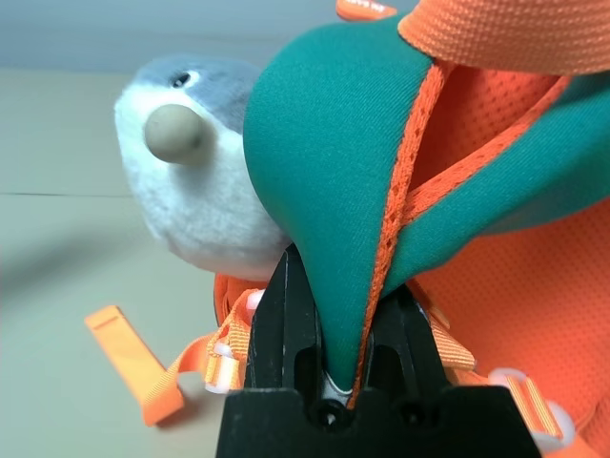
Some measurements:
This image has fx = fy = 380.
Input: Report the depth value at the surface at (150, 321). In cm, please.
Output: 31.9 centimeters.
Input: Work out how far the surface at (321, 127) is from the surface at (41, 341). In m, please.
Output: 0.327 meters.
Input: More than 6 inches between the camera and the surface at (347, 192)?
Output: Nope.
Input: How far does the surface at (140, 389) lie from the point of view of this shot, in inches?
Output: 10.4 inches.
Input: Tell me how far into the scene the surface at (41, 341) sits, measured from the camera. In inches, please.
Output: 11.7 inches.
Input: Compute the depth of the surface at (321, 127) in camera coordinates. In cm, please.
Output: 7.2 centimeters.
